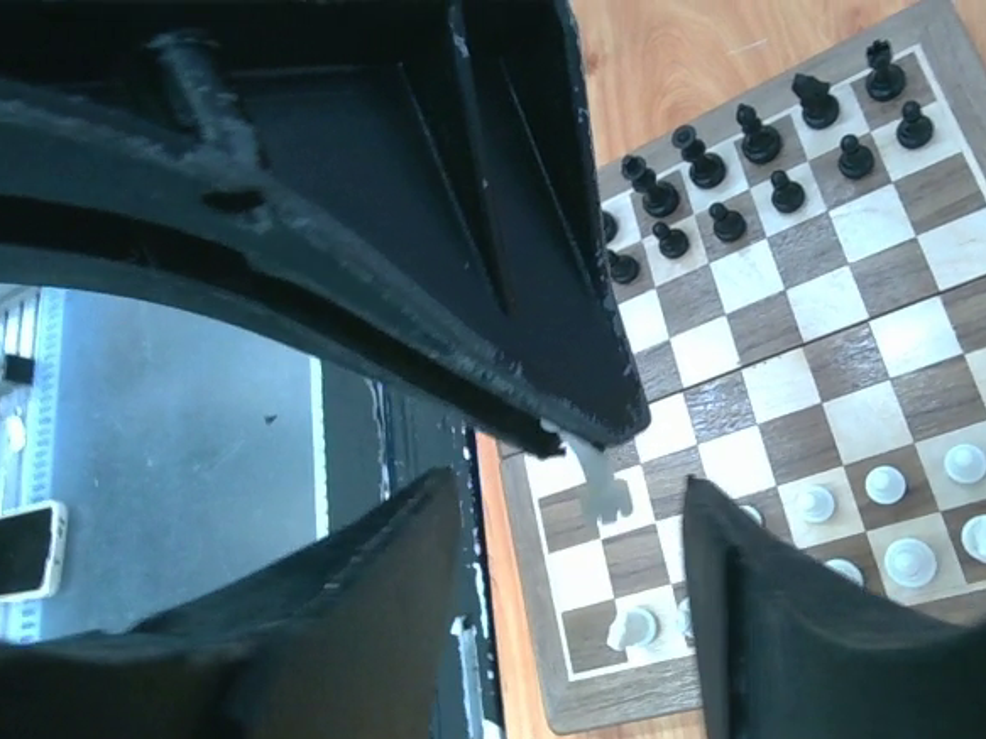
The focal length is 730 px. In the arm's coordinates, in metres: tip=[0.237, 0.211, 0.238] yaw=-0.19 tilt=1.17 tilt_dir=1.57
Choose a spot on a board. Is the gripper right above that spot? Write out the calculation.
Board: at (870, 337)
Going straight down, the gripper lands at: (588, 494)
Gap right in the image ~ 0.049 m
Gap up in the image ~ 0.088 m
Image right, in the arm's axes = (cos(yaw), sin(yaw)) = (cos(-0.19), sin(-0.19)) = (0.982, -0.189)
Image up, in the arm's axes = (-sin(yaw), cos(yaw)) = (0.189, 0.982)
Move = gap right * image right + gap up * image up = 0.049 * (0.982, -0.189) + 0.088 * (0.189, 0.982) = (0.065, 0.077) m
Target = tip + move = (0.237, 0.211) + (0.065, 0.077) = (0.302, 0.288) m
Distance to move = sqrt(0.065**2 + 0.077**2) = 0.101 m
Lined up (within 0.02 m)? 0.101 >= 0.02, so no
